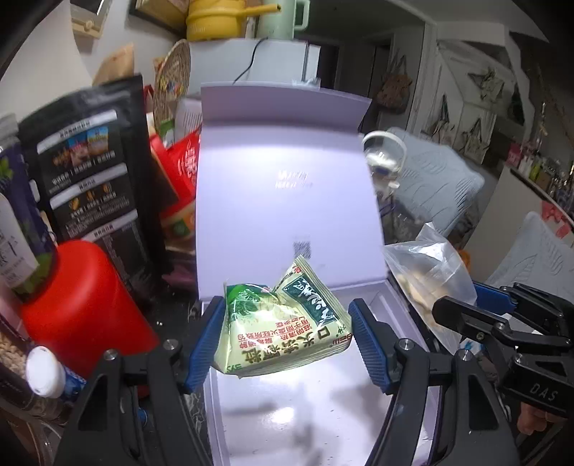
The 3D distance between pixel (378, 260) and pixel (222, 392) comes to twenty-four centimetres.
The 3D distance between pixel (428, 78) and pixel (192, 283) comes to two hundred twelve centimetres.
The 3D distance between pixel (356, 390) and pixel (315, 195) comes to twenty-three centimetres.
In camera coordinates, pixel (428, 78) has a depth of one hundred fifteen centimetres.
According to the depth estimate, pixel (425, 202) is fifty-three centimetres from the camera.
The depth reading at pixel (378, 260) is twenty-six centimetres.
